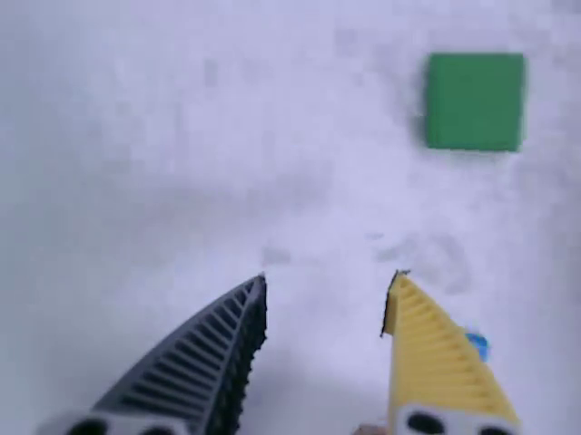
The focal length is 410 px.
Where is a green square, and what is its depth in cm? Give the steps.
Position in the image: (473, 99)
Opposite edges: (474, 53), (474, 149)
Apparent size = 149 - 53 = 96 px
True size ≈ 3.6 cm
Distance from the camera = focal length × true size / apparent size = 410 × 3.6 / 96 = 15.4 cm
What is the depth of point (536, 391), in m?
0.19
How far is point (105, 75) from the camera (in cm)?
18.4
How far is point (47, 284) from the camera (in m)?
0.21
